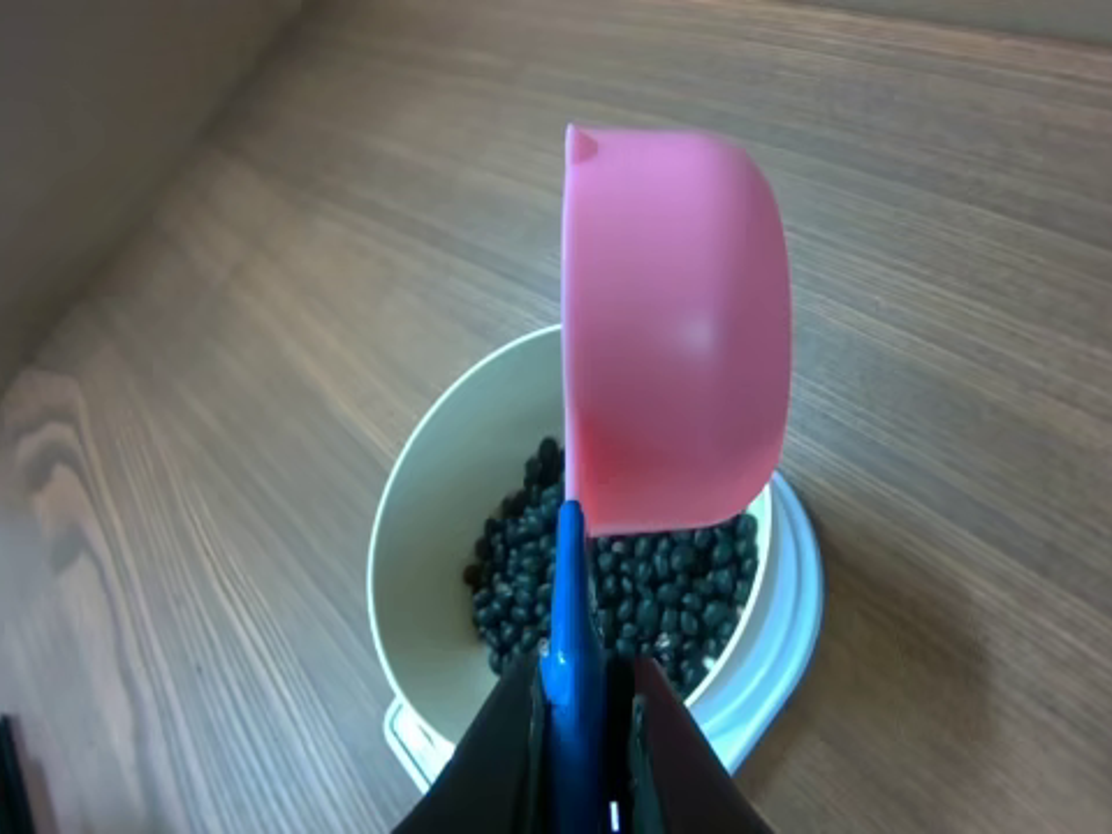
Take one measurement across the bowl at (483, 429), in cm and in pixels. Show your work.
Actual size ~ 14.5 cm
Edge pixels: (407, 705), (503, 347)
Apparent size = sqrt((503 - 407)**2 + (705 - 347)**2) = 371 px
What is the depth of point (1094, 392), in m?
0.296
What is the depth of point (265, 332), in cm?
60.7
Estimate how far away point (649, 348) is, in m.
0.104
